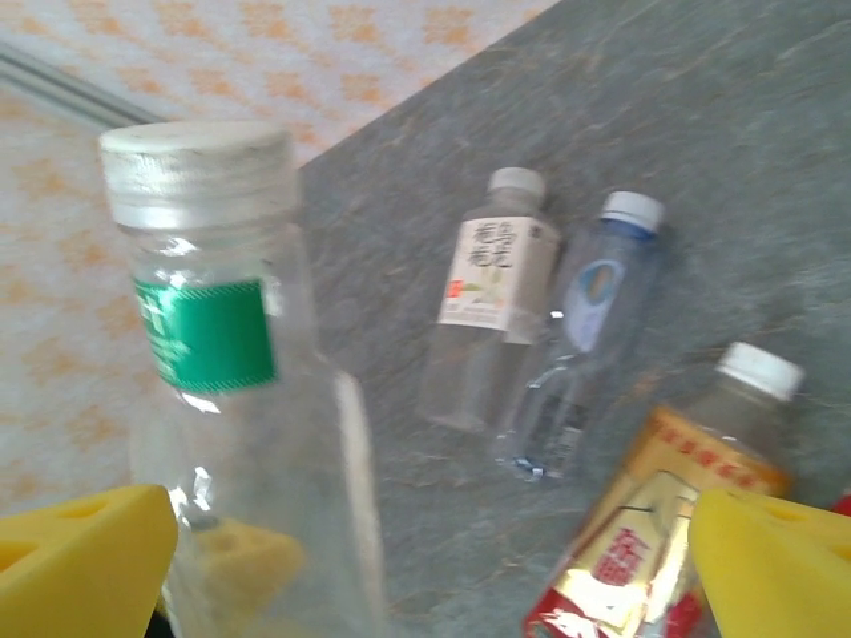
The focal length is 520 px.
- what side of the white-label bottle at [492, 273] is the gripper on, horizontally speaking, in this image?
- Left.
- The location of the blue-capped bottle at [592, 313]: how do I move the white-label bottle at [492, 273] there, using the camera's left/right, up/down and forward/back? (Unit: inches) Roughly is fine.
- Right by 2 in, then down by 1 in, then back by 2 in.
